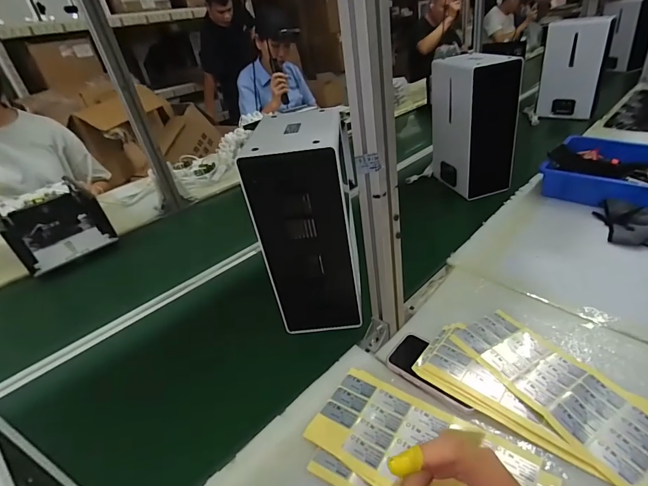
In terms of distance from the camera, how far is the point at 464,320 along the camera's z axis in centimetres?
61.2

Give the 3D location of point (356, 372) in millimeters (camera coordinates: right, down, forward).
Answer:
(53, 204, 571)

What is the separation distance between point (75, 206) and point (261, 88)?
3.503 feet

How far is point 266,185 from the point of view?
1.719 ft

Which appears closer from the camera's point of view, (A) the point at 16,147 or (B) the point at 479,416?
(B) the point at 479,416

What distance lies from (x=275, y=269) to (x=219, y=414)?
25.4 cm

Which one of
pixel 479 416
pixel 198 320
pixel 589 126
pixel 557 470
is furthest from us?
pixel 589 126

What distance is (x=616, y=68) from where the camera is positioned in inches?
76.89

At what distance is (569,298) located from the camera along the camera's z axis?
94.2 centimetres

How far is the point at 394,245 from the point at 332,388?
236mm

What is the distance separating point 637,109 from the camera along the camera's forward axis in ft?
5.870

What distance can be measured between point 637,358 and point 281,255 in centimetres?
56.0

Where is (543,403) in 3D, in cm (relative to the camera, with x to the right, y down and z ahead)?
(29.6, 21.6, 46.7)

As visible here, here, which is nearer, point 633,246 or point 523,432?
point 523,432

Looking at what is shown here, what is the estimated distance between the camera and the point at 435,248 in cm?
117.5

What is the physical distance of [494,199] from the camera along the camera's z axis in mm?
958

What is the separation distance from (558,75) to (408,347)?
4.624 ft

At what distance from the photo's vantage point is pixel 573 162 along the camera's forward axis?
0.952 metres

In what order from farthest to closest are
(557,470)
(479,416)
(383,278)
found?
(383,278), (479,416), (557,470)

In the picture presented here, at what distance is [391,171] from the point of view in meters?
0.483

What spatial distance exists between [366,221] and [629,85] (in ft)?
7.440

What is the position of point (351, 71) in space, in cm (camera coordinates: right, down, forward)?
(3.2, -19.7, 42.0)

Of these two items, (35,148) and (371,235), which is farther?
(35,148)
